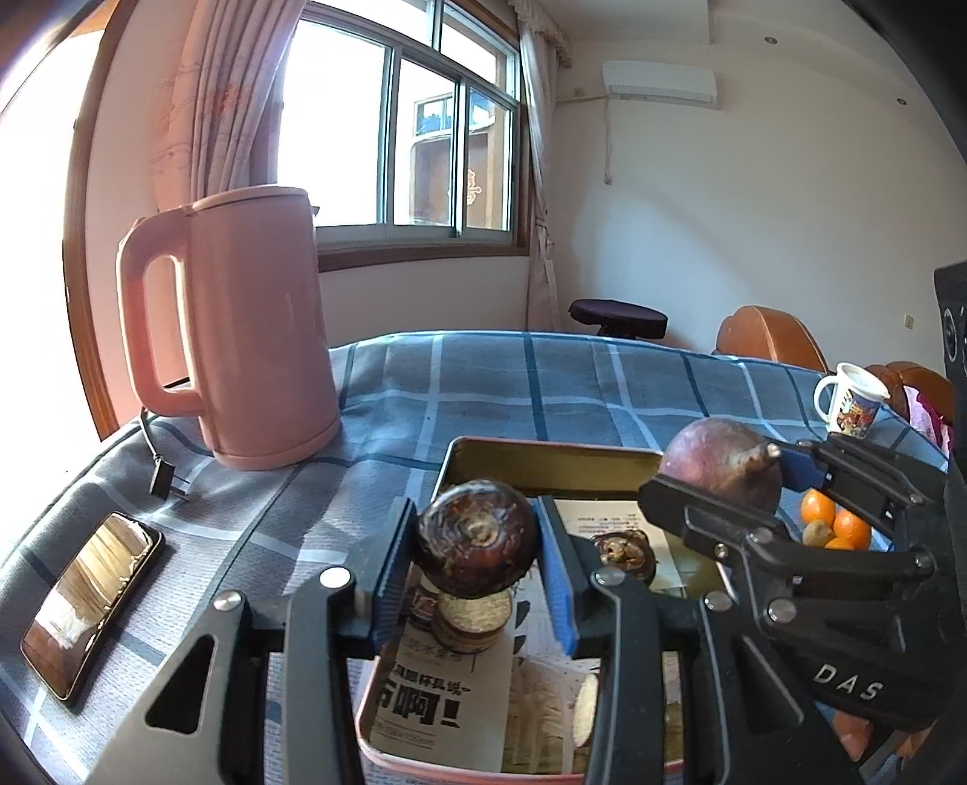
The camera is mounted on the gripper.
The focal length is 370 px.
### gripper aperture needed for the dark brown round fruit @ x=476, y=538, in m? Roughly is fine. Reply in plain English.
For the dark brown round fruit @ x=476, y=538, the width is 0.04m.

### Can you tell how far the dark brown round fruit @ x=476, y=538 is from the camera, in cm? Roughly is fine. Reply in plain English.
From the viewpoint of this photo, the dark brown round fruit @ x=476, y=538 is 10cm away.

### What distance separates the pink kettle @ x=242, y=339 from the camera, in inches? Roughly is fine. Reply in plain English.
Looking through the camera, the pink kettle @ x=242, y=339 is about 10in away.

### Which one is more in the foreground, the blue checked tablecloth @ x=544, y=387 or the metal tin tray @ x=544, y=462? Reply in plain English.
Between the blue checked tablecloth @ x=544, y=387 and the metal tin tray @ x=544, y=462, the lens is nearest to the metal tin tray.

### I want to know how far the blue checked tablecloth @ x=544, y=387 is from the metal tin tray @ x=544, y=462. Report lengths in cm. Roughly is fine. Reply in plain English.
distance from the blue checked tablecloth @ x=544, y=387 to the metal tin tray @ x=544, y=462 is roughly 15cm

